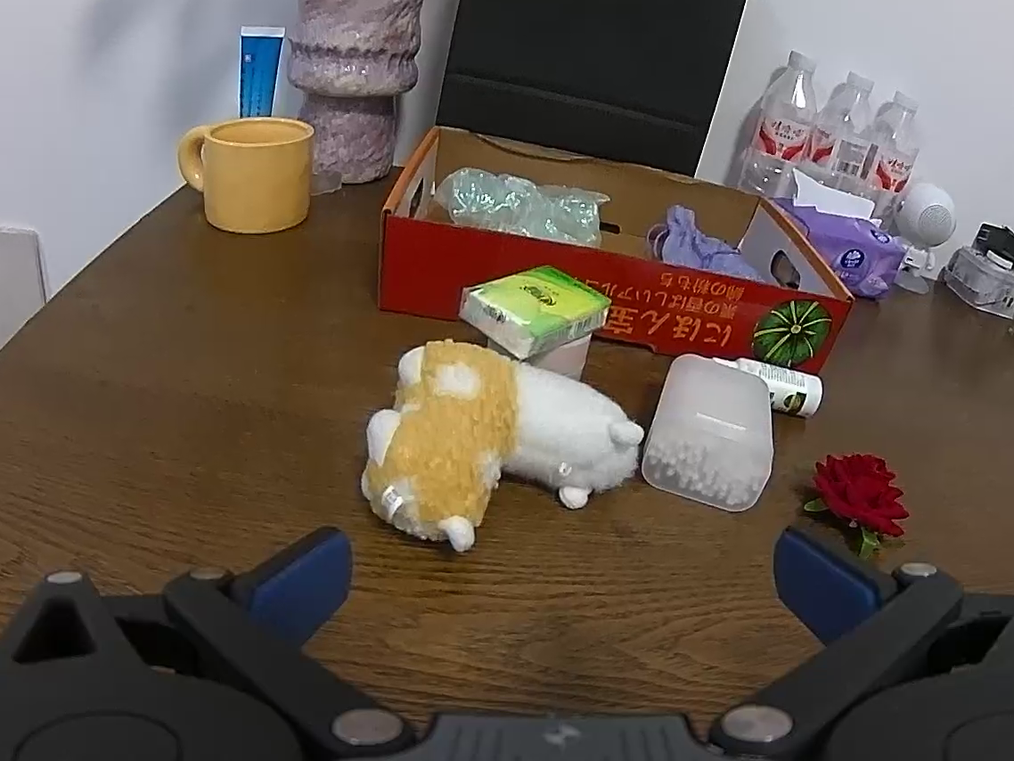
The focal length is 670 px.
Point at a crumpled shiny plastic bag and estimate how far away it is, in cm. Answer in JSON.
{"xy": [518, 203], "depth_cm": 51.0}
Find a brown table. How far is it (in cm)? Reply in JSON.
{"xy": [126, 413], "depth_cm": 30.1}
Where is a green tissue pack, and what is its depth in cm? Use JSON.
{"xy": [535, 310], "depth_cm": 33.3}
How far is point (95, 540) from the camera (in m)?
0.233
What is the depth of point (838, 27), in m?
0.652
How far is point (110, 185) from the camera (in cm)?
70.3
